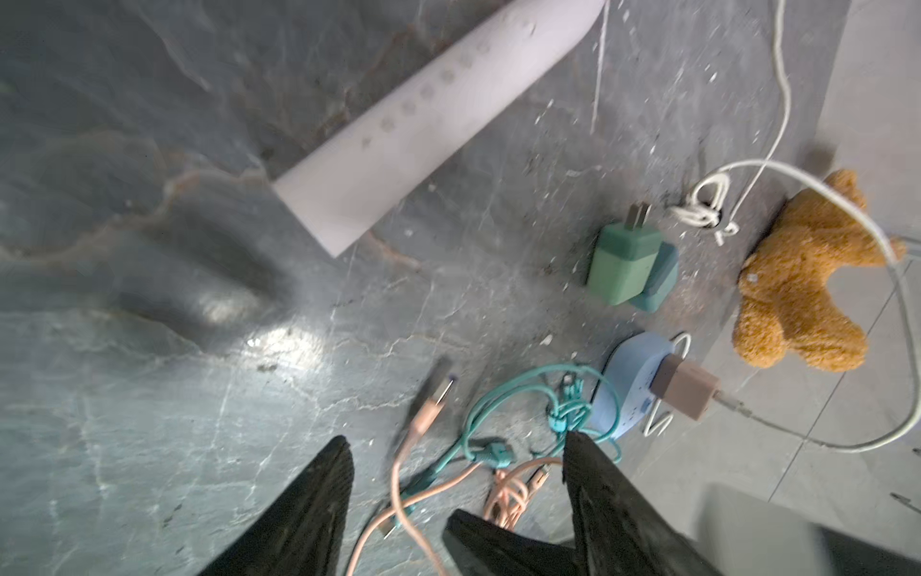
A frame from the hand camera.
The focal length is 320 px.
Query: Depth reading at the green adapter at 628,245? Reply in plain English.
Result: The camera is 20.1 cm from the green adapter at 628,245.
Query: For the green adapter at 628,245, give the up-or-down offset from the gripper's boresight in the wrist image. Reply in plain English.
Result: Should be 1.3 cm up.
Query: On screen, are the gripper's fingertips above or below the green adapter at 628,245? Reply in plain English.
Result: In the picture, the gripper's fingertips are below the green adapter at 628,245.
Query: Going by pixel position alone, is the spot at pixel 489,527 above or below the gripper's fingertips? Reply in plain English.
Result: The spot at pixel 489,527 appears below the gripper's fingertips in the shot.
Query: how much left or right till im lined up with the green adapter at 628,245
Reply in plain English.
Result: Best guess: 10.6 cm to the right.
